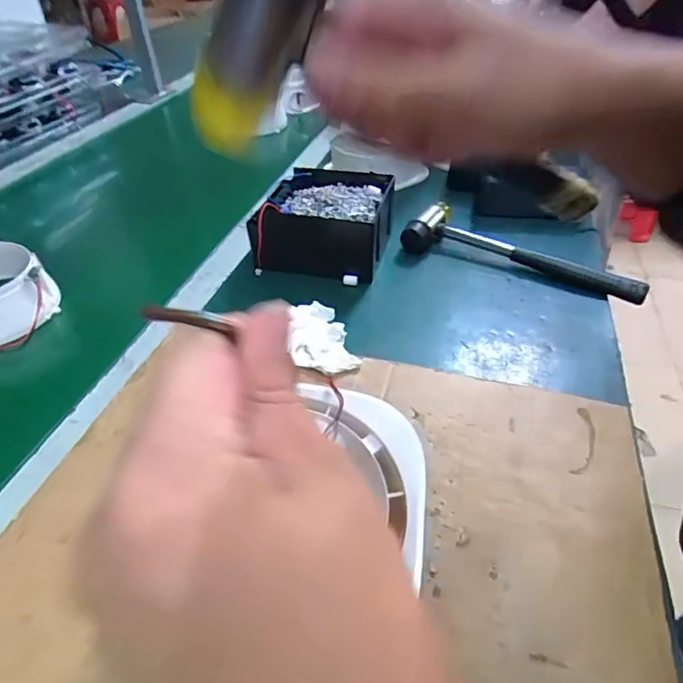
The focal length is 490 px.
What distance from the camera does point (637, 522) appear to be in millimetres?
302

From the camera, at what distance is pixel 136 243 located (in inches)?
48.38

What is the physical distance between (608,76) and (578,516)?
25.2 cm

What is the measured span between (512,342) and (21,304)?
18.43 inches

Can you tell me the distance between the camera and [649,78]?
0.641ft

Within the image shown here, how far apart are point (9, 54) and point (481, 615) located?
1139 mm

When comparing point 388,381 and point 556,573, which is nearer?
point 556,573

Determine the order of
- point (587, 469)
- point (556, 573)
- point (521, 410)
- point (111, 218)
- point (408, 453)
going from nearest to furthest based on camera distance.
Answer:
point (408, 453) < point (556, 573) < point (587, 469) < point (521, 410) < point (111, 218)

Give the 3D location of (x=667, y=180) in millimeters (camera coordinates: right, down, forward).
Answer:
(163, -81, 243)

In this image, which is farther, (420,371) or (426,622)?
(420,371)

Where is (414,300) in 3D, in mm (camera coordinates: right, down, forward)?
(78, -44, 513)

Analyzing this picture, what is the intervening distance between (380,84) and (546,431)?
27.5cm

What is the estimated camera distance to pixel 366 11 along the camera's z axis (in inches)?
7.34

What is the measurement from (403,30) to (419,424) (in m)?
0.265

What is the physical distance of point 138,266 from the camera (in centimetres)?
125.2

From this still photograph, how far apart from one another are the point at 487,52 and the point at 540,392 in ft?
0.929

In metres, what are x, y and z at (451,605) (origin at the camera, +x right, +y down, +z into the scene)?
(0.063, 0.150, 0.275)

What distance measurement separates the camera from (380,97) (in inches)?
8.07

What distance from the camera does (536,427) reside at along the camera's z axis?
1.206ft

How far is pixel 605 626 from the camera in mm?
264

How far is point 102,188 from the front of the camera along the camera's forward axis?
1.111 m

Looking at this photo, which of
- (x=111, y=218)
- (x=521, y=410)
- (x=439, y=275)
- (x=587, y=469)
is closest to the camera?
(x=587, y=469)

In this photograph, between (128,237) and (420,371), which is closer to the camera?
(420,371)
